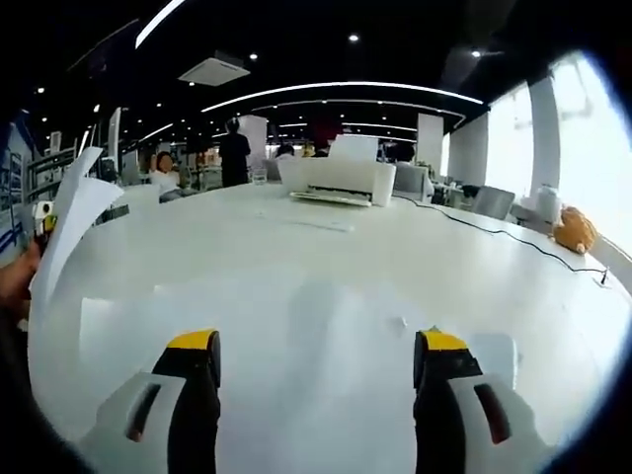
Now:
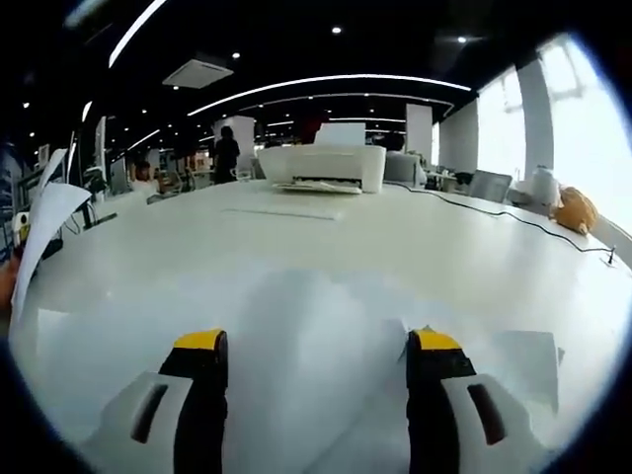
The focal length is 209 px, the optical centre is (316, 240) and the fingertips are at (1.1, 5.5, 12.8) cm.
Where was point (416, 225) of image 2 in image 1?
[418, 241]
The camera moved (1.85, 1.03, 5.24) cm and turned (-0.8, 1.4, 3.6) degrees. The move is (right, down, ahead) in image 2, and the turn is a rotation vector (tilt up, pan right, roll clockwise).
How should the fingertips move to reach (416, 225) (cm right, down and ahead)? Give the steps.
Match in image 1: (418, 241)
Lens distortion: small
Corrected for the turn = (418, 241) rotated by (0.8, -1.4, -3.6) degrees = (412, 232)
Disparity in y = 232 - 225 = 7 px, too small to triangulate
Depth by eye: about 32.7 cm
Right of the camera: about 17.0 cm
Down from the camera: about -2.5 cm
From the fingertips = (right, down, depth) - fingertips = (17.0, -2.5, 32.7) - (1.1, 5.5, 12.8) = (15.9, -8.0, 19.9) cm
Between the fingers? no
